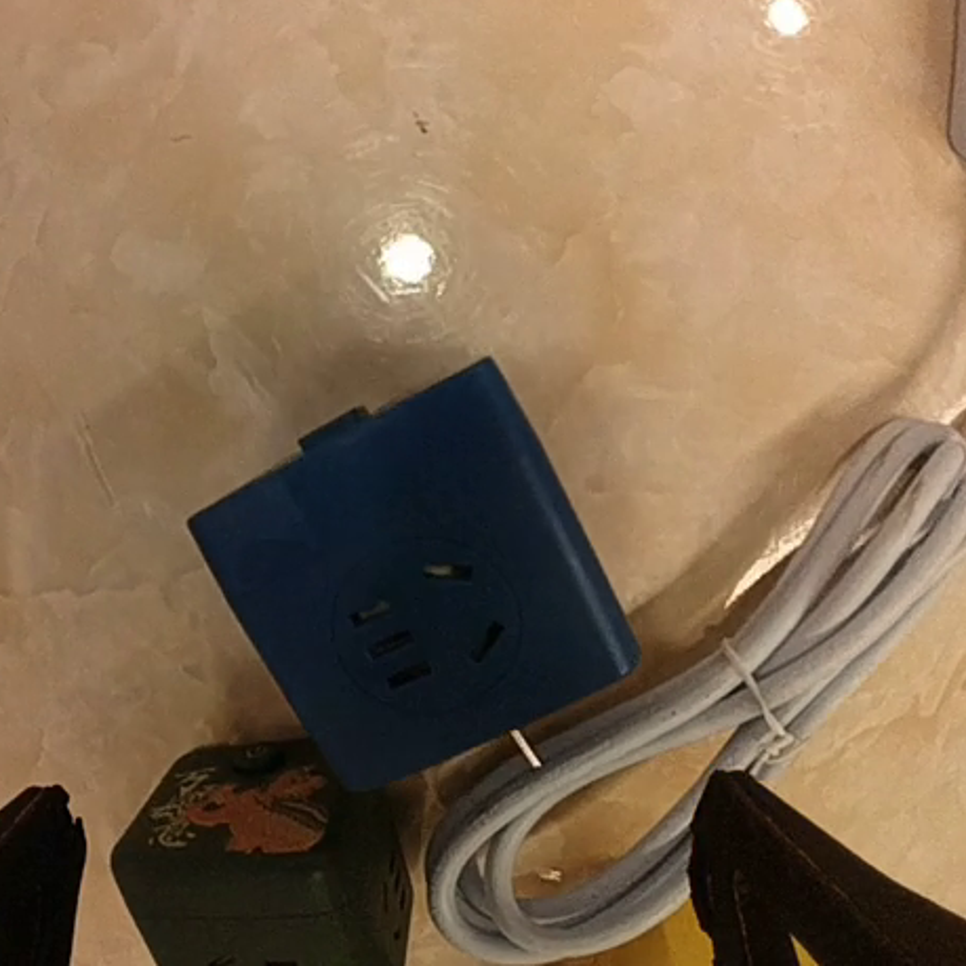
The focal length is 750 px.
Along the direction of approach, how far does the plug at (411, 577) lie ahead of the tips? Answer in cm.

About 3.5 centimeters.

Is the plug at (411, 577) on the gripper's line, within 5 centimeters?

Yes.

